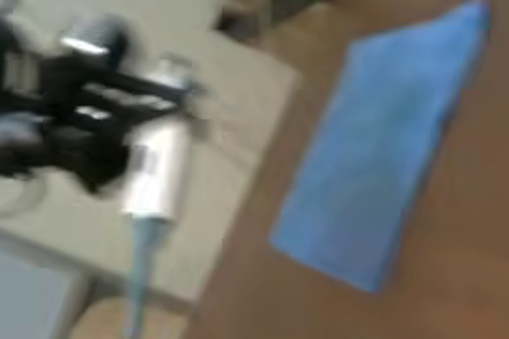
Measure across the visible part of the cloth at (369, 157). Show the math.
Actual size ≈ 30.2 cm
Endpoints: (322, 271), (425, 23)
Apparent size = sqrt((425 - 322)^2 + (271 - 23)^2) = 269 px
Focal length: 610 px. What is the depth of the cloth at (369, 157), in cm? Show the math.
Distance from the camera = focal length * actual size / apparent size = 610 * 30.2 / 269 = 68.5 cm
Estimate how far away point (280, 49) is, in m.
1.488
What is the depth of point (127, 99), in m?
0.451
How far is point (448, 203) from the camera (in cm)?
52.1
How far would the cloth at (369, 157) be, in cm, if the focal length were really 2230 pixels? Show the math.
Distance from the camera = focal length * actual size / apparent size = 2230 * 30.2 / 269 = 250.4 cm
